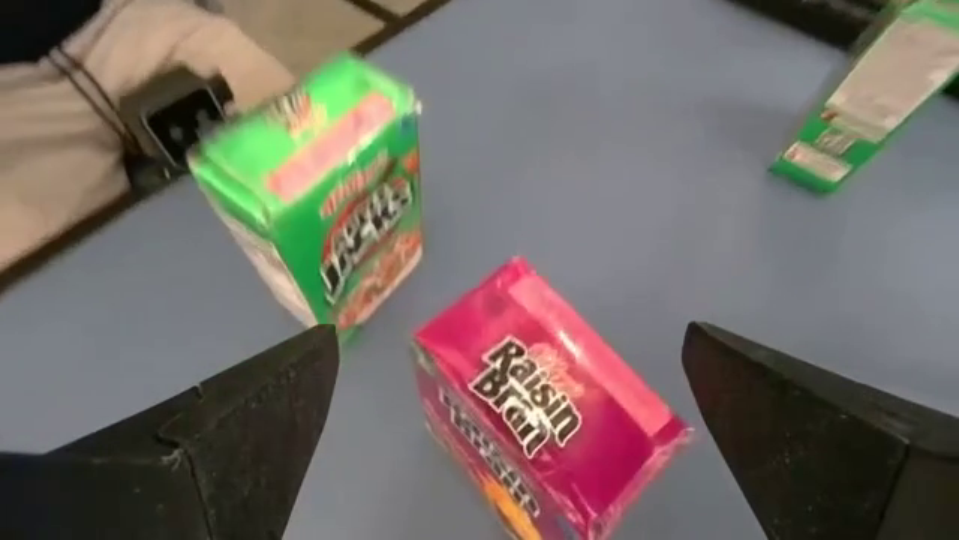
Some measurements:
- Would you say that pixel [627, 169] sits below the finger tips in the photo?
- No.
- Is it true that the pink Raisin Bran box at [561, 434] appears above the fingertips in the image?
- No.
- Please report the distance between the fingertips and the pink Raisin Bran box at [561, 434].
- 2.8 cm.
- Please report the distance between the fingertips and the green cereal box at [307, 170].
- 10.1 cm.
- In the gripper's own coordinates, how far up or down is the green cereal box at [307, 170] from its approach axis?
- Up 2.9 cm.
